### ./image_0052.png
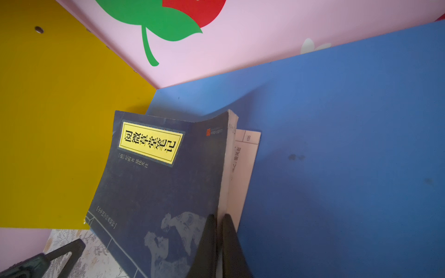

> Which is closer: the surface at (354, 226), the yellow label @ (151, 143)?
The surface at (354, 226)
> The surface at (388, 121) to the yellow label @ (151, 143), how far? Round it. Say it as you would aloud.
Nineteen centimetres
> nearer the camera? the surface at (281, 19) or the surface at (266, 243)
The surface at (266, 243)
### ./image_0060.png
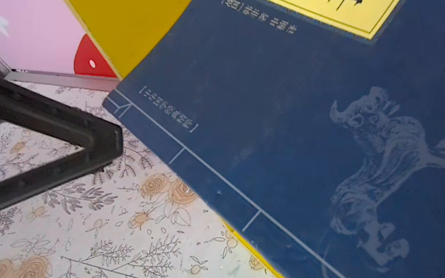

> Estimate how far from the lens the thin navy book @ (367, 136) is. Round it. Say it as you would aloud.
Thirteen centimetres
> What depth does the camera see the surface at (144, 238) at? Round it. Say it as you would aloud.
Thirty-eight centimetres
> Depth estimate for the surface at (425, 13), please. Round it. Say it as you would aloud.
Fourteen centimetres
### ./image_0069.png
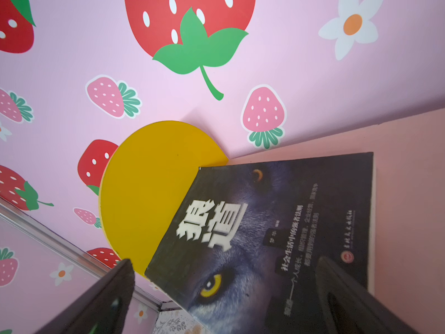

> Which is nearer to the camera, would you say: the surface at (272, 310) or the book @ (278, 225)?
The surface at (272, 310)
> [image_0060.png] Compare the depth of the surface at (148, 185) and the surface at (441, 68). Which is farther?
The surface at (148, 185)
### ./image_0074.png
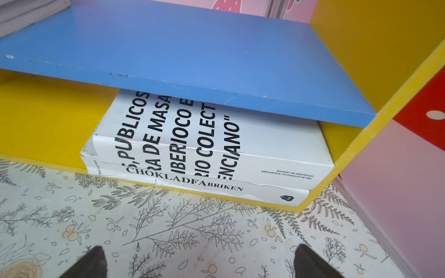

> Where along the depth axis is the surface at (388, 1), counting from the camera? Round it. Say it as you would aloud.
Sixteen centimetres
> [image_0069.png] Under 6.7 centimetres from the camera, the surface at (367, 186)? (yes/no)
No
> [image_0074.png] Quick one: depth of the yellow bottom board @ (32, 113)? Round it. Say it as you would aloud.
Twenty-seven centimetres
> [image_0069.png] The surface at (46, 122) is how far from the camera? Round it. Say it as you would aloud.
Thirty-nine centimetres
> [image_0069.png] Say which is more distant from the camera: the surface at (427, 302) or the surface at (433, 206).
The surface at (433, 206)
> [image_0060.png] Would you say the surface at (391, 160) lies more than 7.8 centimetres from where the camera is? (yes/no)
Yes
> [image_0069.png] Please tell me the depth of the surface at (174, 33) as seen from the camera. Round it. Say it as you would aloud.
Twenty-five centimetres
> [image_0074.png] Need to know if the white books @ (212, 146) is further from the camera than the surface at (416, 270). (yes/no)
No
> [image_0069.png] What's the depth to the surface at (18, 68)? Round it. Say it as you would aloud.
Thirty-three centimetres
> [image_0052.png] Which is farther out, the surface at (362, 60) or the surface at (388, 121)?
The surface at (362, 60)
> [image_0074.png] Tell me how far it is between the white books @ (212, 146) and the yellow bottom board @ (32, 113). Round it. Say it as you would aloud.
Thirty centimetres
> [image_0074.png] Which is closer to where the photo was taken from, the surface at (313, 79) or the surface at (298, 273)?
The surface at (298, 273)
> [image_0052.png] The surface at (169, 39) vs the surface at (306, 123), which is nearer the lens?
The surface at (306, 123)
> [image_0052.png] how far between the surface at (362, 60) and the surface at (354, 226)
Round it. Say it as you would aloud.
Eleven centimetres
